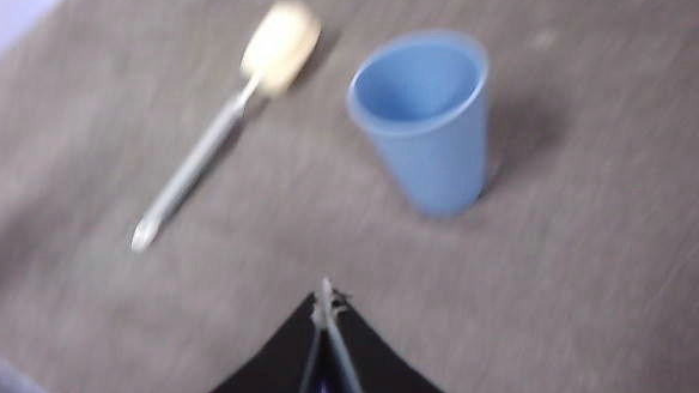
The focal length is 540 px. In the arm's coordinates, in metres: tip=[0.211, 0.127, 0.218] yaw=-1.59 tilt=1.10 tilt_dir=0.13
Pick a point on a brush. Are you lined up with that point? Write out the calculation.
Brush: pixel (222, 137)
Spot straight below the gripper: below the image
Gap right in the image ~ -0.160 m
Gap up in the image ~ 0.314 m
Image right, in the arm's axes = (cos(yaw), sin(yaw)) = (cos(-1.59), sin(-1.59)) = (-0.019, -1.000)
Image up, in the arm's axes = (-sin(yaw), cos(yaw)) = (1.000, -0.019)
Move = gap right * image right + gap up * image up = -0.160 * (-0.019, -1.000) + 0.314 * (1.000, -0.019) = (0.317, 0.154) m
New position = tip + move = (0.211, 0.127) + (0.317, 0.154) = (0.528, 0.281) m
Distance to move = sqrt(0.317**2 + 0.154**2) = 0.352 m
Lined up (within 0.02 m)? 0.352 >= 0.02, so no
